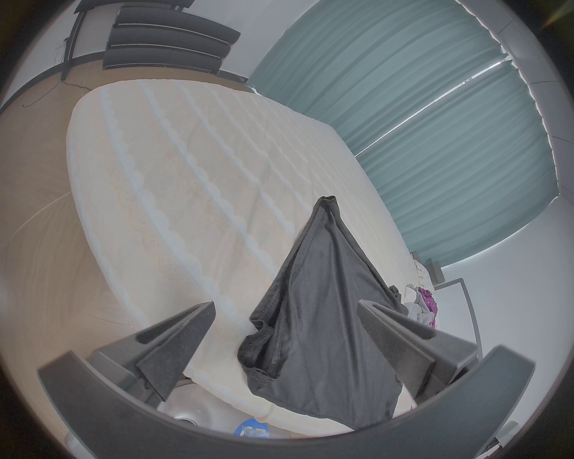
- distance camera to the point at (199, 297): 13.3 cm
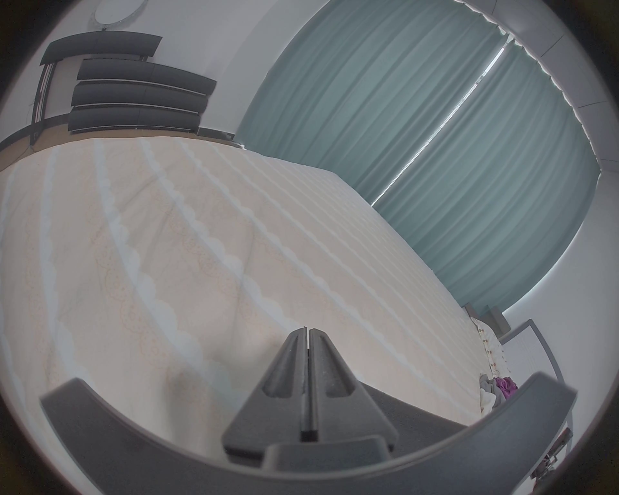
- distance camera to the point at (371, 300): 25.9 cm
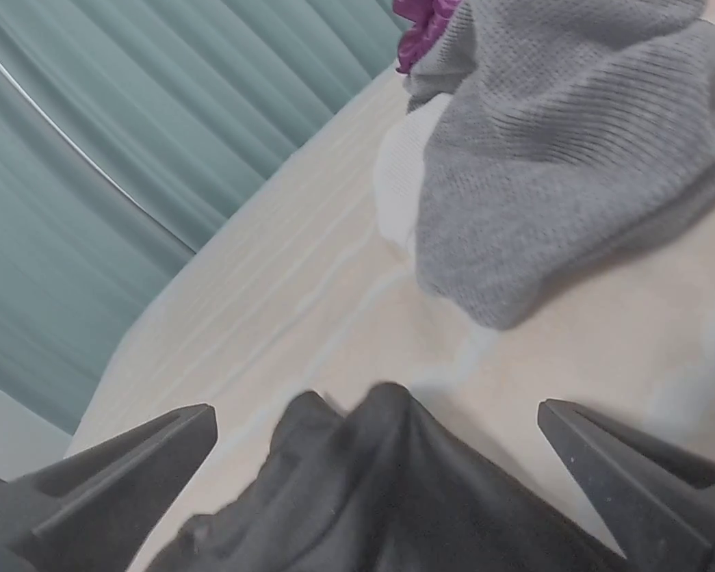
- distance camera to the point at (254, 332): 31.8 cm
